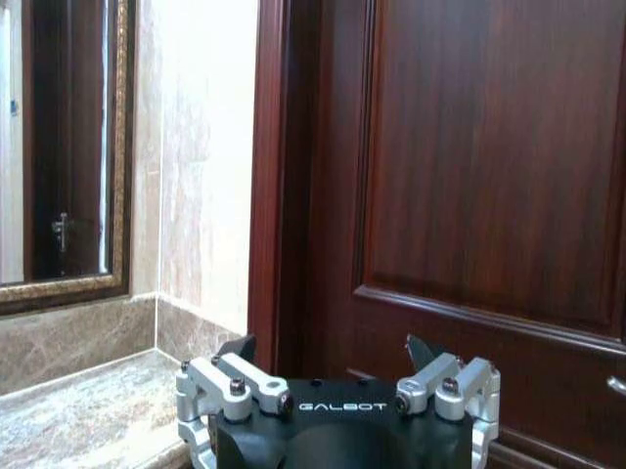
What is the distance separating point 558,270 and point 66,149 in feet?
6.178

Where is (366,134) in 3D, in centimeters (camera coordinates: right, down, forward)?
(10.2, -16.1, 64.9)

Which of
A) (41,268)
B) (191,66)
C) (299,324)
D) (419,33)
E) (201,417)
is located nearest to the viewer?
(201,417)

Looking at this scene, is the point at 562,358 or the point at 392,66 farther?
the point at 392,66

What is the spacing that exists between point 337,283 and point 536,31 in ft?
1.546

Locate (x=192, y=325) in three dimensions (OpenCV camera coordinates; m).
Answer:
(-0.313, 0.164, 0.802)

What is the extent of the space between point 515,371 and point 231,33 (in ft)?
2.555

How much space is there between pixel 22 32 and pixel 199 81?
124.8cm

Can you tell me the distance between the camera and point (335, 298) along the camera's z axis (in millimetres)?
693

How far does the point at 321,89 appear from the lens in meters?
0.708

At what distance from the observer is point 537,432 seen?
486 mm

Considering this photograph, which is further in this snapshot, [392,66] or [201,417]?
[392,66]

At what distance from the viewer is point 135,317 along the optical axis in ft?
2.786

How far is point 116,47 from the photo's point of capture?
76.3cm

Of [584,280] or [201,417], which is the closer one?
[201,417]

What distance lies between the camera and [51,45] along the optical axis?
1482 mm

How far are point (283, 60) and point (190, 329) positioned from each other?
0.537 metres

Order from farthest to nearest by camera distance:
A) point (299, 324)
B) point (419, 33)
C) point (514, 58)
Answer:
1. point (299, 324)
2. point (419, 33)
3. point (514, 58)

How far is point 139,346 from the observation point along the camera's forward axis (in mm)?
863

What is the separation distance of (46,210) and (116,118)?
1.083m

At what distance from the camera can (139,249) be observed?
86.5 centimetres

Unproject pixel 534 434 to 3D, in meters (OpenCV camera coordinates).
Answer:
(0.337, 0.226, 0.488)

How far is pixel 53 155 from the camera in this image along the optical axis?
1509 mm
